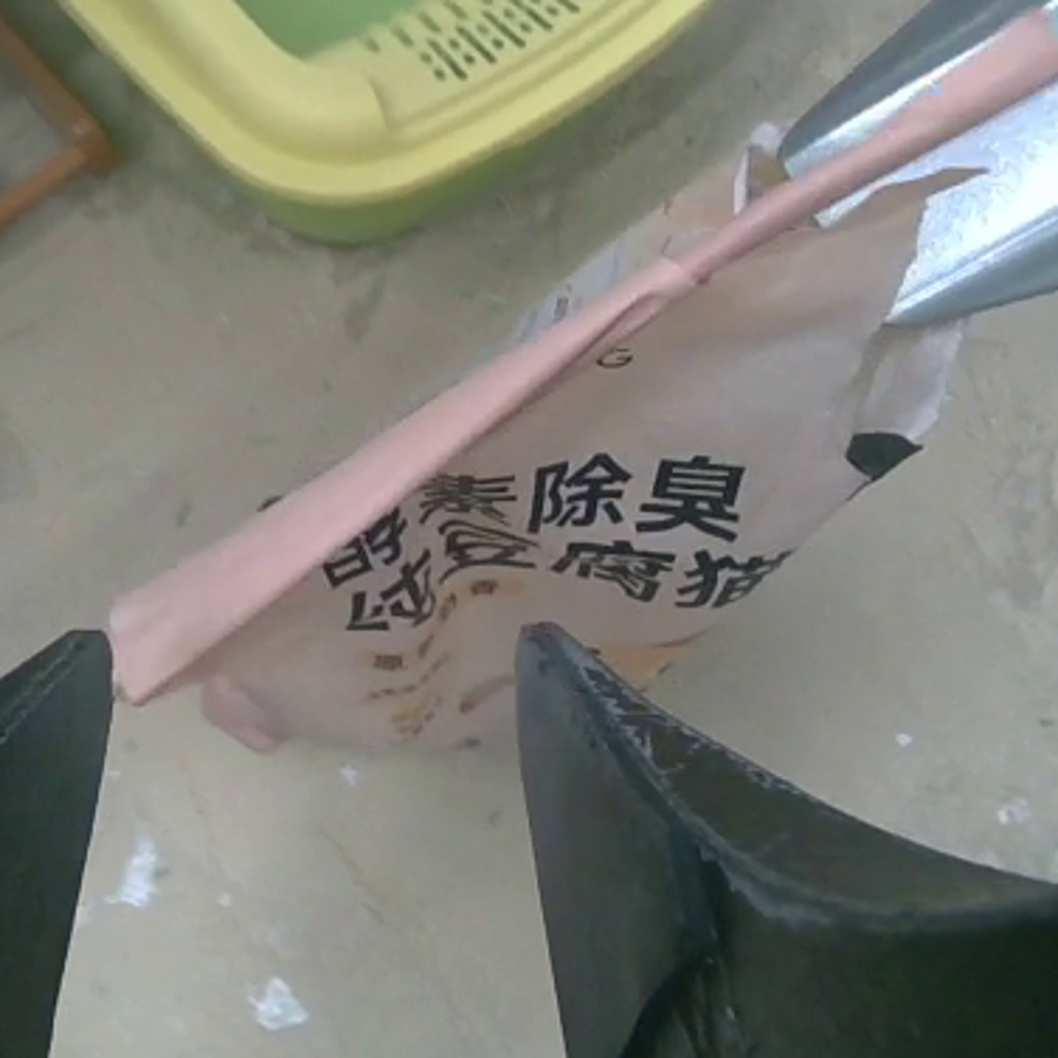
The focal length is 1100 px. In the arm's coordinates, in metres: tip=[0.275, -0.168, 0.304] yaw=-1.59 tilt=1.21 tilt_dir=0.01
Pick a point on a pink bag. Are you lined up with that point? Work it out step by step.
Pink bag: pixel (690, 406)
Spot straight below the gripper: (394, 808)
Gap right in the image ~ 0.070 m
Gap up in the image ~ 0.061 m
Image right, in the arm's axes = (cos(yaw), sin(yaw)) = (cos(-1.59), sin(-1.59)) = (-0.019, -1.000)
Image up, in the arm's axes = (-sin(yaw), cos(yaw)) = (1.000, -0.019)
Move = gap right * image right + gap up * image up = 0.070 * (-0.019, -1.000) + 0.061 * (1.000, -0.019) = (0.060, -0.071) m
New position = tip + move = (0.275, -0.168) + (0.060, -0.071) = (0.335, -0.239) m
Length of the move = sqrt(0.060**2 + (-0.071)**2) = 0.093 m
Lined up (within 0.02 m)? 0.093 >= 0.02, so no
